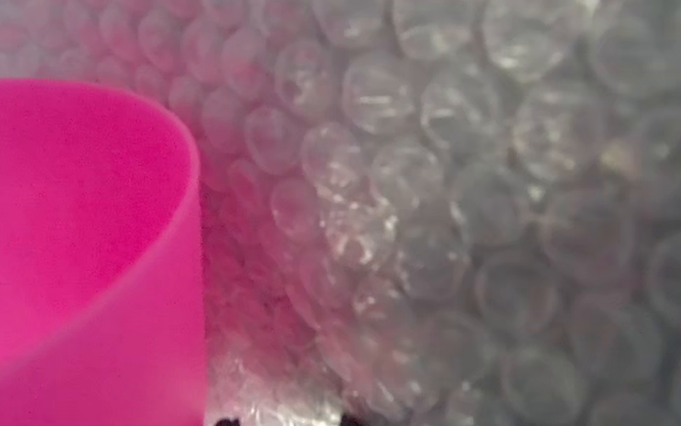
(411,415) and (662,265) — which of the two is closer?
(662,265)

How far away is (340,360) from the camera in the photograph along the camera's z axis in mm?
93

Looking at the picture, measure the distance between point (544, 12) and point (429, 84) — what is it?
0.015m

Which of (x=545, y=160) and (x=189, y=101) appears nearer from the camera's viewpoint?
(x=545, y=160)

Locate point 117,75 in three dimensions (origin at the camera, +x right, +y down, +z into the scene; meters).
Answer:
(-0.044, -0.026, 0.088)

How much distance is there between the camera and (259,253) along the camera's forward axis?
9.1 cm

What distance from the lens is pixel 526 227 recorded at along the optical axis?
0.066 m

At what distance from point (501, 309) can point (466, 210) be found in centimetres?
1.4

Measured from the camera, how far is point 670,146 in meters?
0.055

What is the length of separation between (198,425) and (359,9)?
0.240ft

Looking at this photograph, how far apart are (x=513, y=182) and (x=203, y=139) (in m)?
0.052

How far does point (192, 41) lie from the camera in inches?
2.98

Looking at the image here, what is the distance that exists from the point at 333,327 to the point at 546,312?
37 millimetres

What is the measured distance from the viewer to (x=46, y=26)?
0.090 meters

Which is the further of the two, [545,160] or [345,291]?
[345,291]

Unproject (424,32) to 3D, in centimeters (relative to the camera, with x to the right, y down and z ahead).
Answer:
(1.0, -2.2, 6.1)

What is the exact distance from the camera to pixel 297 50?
0.223ft

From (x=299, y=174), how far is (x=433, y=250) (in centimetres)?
2.4

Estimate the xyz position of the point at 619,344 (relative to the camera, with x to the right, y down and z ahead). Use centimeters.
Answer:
(3.5, 1.5, 6.7)

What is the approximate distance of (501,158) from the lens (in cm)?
6.4

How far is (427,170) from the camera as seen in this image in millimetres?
69
